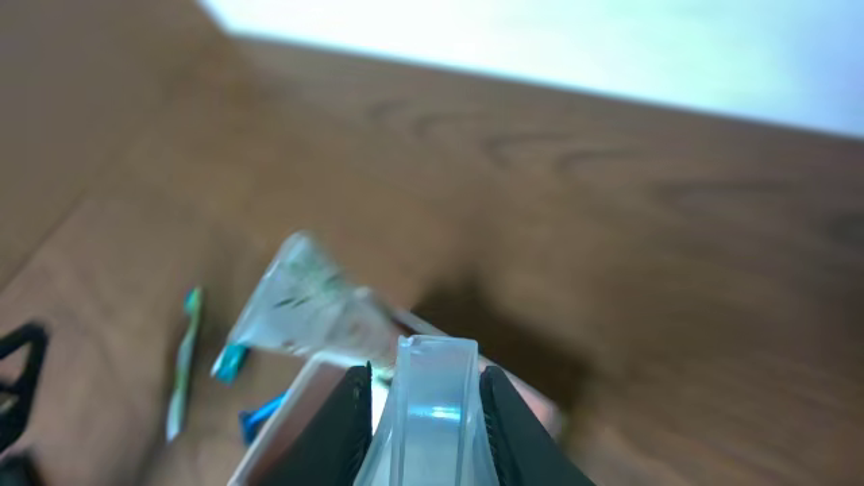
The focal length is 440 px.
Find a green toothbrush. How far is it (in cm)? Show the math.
Pixel: (193, 304)
Edges: (173, 438), (196, 287)
Size in the image = √((196 - 173)² + (438 - 287)²) = 153 px
Real size ≈ 18.9 cm
Distance from the camera = focal length · real size / size in the image = 440 · 18.9 / 153 = 54.4 cm
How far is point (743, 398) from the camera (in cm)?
32.9
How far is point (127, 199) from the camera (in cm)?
77.1
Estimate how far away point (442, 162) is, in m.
0.543
